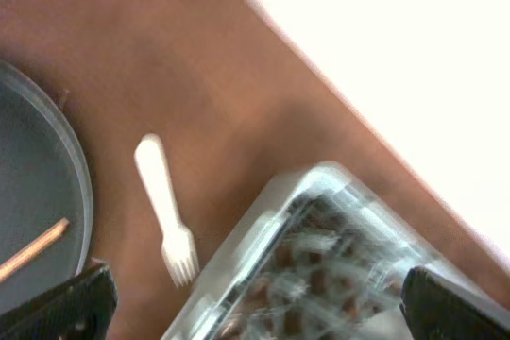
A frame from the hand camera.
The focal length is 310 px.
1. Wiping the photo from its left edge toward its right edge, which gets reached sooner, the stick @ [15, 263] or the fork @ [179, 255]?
the stick
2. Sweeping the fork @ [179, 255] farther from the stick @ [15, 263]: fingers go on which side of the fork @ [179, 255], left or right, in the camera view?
left
